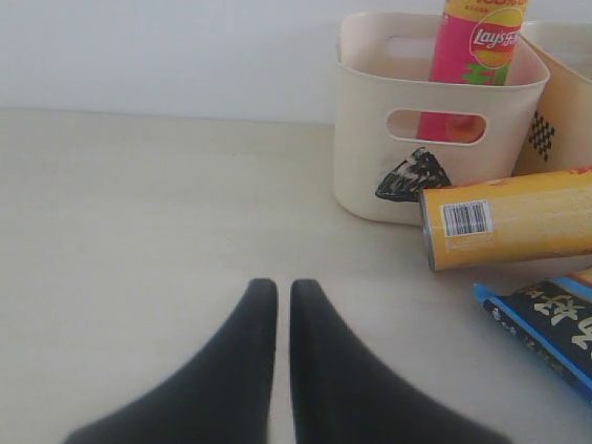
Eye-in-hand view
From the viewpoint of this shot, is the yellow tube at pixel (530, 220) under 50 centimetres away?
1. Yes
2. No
1
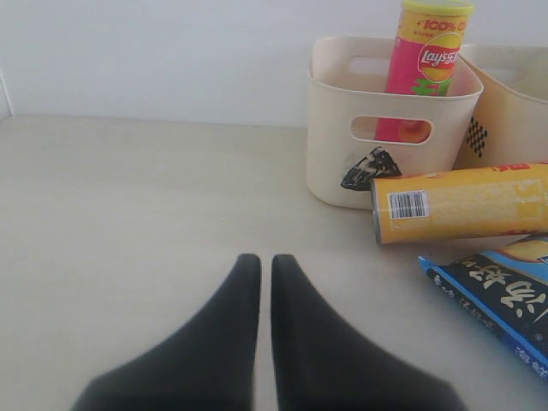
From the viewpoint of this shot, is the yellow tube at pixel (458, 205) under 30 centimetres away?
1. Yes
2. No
2
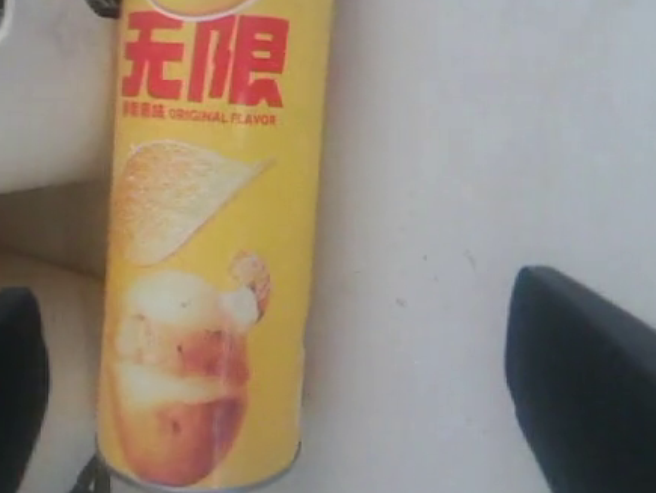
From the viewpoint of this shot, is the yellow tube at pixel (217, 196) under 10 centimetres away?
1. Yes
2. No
2
